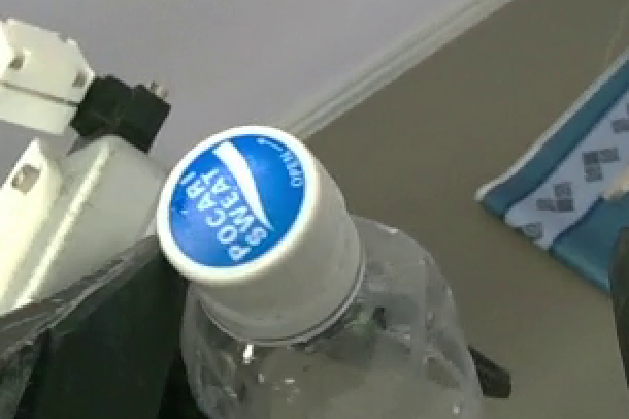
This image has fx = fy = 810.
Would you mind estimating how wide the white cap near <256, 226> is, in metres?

0.026 m

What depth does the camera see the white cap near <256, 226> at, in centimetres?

12.7 cm

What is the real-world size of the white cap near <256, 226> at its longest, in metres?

0.038 m

